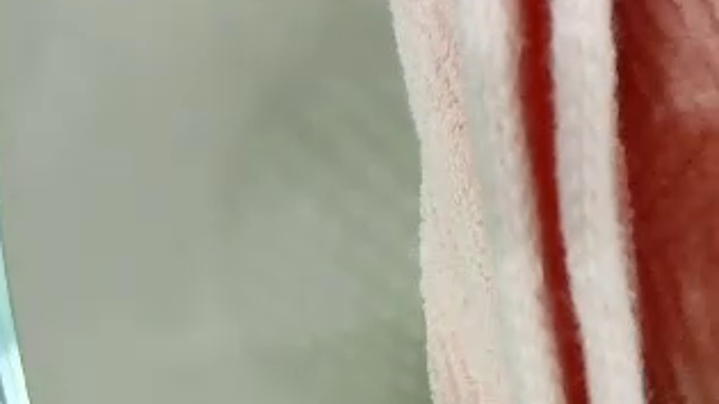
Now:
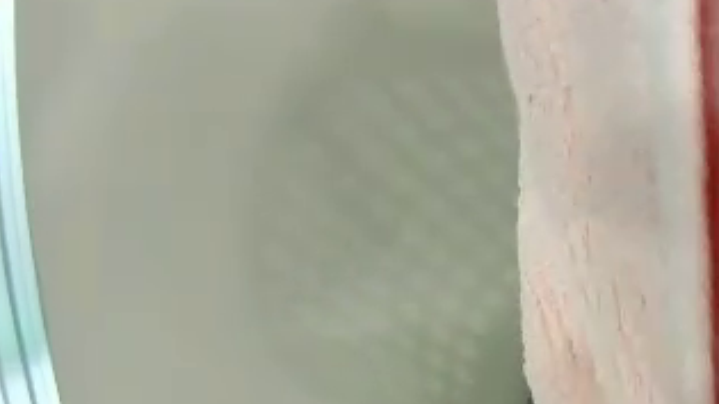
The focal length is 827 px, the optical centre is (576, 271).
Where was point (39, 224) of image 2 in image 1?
[7, 217]
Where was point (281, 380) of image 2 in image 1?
[251, 378]
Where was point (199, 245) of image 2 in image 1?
[169, 241]
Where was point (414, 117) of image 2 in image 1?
[389, 114]
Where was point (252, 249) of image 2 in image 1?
[222, 246]
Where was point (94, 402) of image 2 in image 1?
[62, 398]
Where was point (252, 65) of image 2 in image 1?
[225, 57]
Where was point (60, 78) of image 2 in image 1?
[30, 68]
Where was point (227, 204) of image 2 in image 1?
[197, 199]
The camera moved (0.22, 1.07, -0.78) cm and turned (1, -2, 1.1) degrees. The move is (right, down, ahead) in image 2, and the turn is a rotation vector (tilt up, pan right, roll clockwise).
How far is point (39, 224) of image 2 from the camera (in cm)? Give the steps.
In image 1: (7, 217)
Lens distortion: too large to triangulate
Depth ≈ 45.4 cm
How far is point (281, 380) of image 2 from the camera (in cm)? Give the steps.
In image 1: (251, 378)
Lens distortion: too large to triangulate
Depth ≈ 52.9 cm
